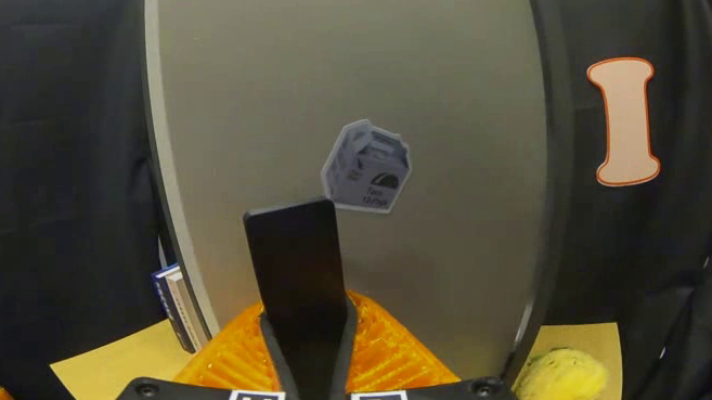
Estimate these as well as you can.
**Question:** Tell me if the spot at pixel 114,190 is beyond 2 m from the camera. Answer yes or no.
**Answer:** No.

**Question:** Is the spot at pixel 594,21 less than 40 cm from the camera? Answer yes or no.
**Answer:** No.

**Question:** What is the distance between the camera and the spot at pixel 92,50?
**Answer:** Close to 57.7 cm.

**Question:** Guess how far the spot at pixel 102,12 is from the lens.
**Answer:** The camera is 56.0 cm from the spot at pixel 102,12.

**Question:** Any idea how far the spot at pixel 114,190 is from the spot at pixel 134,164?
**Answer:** About 9.1 cm apart.

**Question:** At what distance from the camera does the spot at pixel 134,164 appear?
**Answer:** Close to 72.0 cm.

